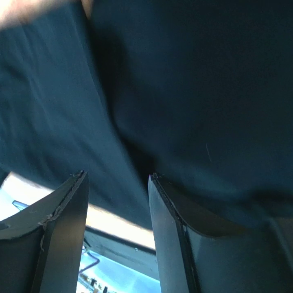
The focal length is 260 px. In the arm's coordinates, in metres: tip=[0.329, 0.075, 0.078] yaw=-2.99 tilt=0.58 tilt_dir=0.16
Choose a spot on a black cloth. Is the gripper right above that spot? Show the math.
Black cloth: at (203, 91)
Going straight down, the gripper lands at: (160, 119)
Offset right in the image ≈ 0.020 m
Offset up in the image ≈ 0.028 m
Image right, in the arm's axes = (cos(yaw), sin(yaw)) = (cos(-2.99), sin(-2.99)) = (-0.989, -0.151)
Image up, in the arm's axes = (-sin(yaw), cos(yaw)) = (0.151, -0.989)
Move = offset right × image right + offset up × image up = 0.020 × (-0.989, -0.151) + 0.028 × (0.151, -0.989) = (-0.016, -0.031) m
New position = tip + move = (0.329, 0.075) + (-0.016, -0.031) = (0.313, 0.044) m
Length of the move = √((-0.016)² + (-0.031)²) = 0.035 m
Lined up (within 0.02 m)? 0.035 ≥ 0.02, so no
